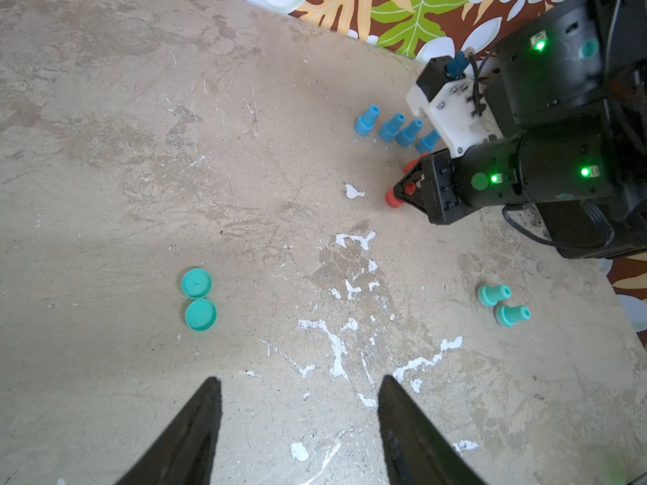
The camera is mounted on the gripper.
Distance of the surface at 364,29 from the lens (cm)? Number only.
55.2
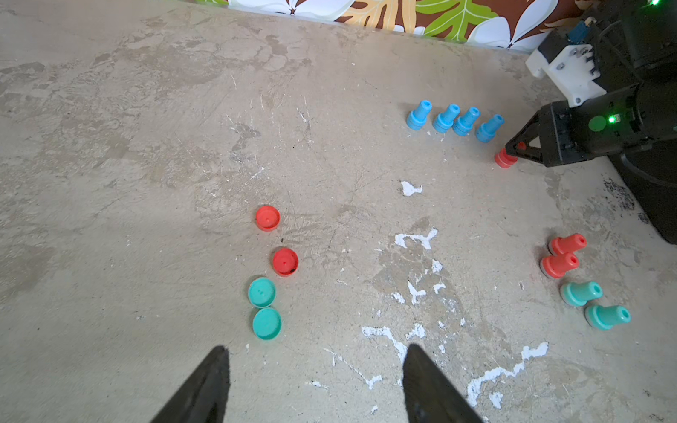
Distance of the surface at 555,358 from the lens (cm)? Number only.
33.7
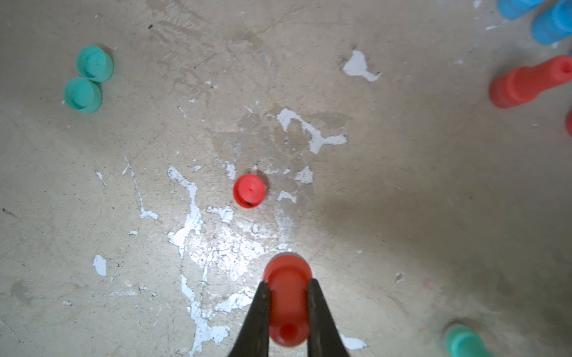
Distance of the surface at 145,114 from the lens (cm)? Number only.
17.4
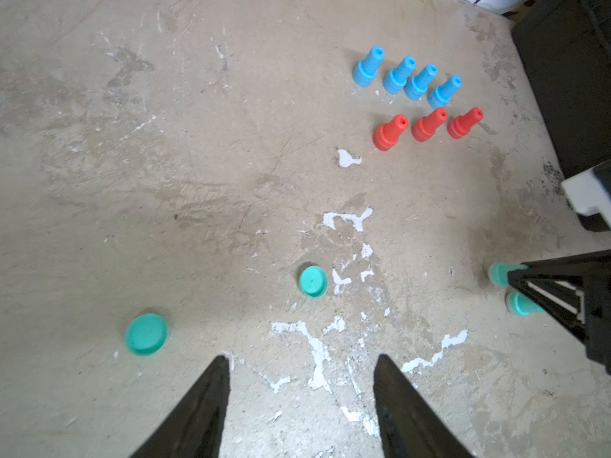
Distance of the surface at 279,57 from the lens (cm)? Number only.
29.0
